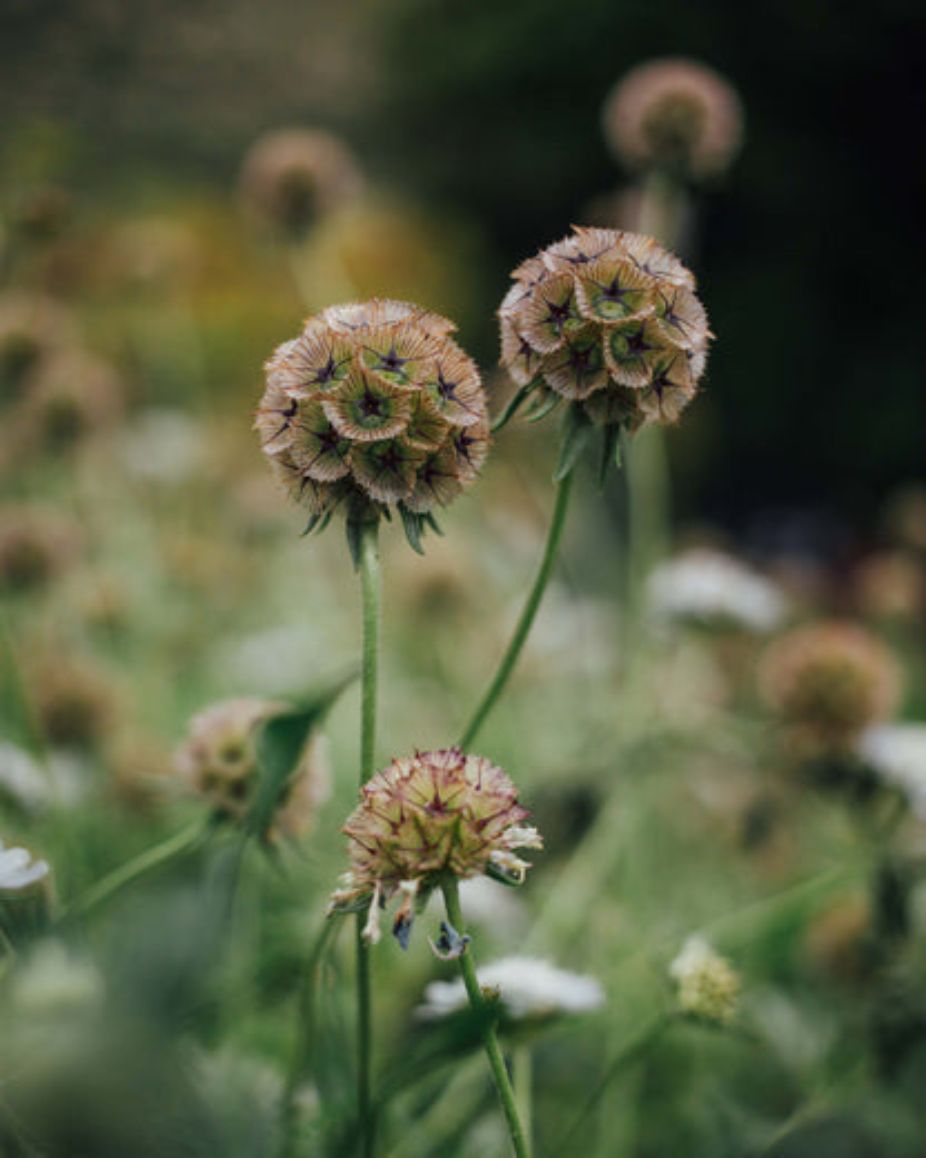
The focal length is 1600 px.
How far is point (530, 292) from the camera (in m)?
0.22
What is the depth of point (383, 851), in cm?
20.0
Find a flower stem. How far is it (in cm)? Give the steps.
Position in the image: (524, 613)
Edges: (464, 749), (573, 470)
Size in pixels = √((573 - 464)² + (749 - 470)²) = 300 px
True size ≈ 4.1 cm
Distance = focal length × true size / size in pixels = 1600 × 4.1 / 300 = 21.9 cm
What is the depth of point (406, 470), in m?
0.21
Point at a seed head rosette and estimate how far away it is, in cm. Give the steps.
Position in the image: (375, 415)
Edges: (281, 346), (466, 486)
Size in pixels = √((466 - 281)² + (486 - 346)²) = 232 px
True size ≈ 3.1 cm
Distance = focal length × true size / size in pixels = 1600 × 3.1 / 232 = 21.4 cm
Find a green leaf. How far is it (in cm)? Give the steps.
Position in the image: (286, 749)
Edges: (248, 831), (350, 673)
Size in pixels = √((350 - 248)² + (831 - 673)²) = 188 px
True size ≈ 2.5 cm
Distance = focal length × true size / size in pixels = 1600 × 2.5 / 188 = 21.3 cm
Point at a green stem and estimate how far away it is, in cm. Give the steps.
Position in the image: (366, 773)
Edges: (366, 1156), (370, 524)
Size in pixels = √((370 - 366)² + (1156 - 524)²) = 632 px
True size ≈ 8.3 cm
Distance = focal length × true size / size in pixels = 1600 × 8.3 / 632 = 21.0 cm
